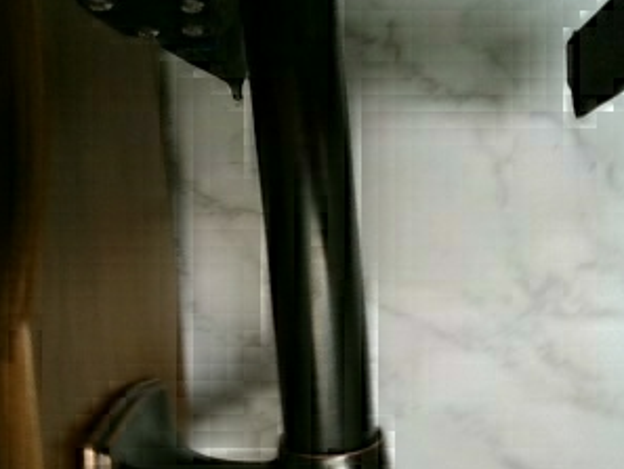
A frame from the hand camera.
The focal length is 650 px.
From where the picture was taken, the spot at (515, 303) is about 22.1 cm away.
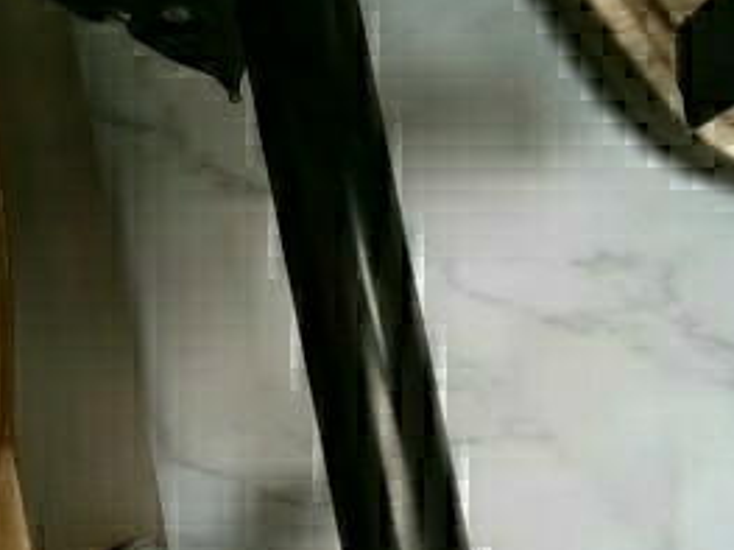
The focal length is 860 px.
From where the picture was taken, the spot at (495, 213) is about 23.0 cm away.
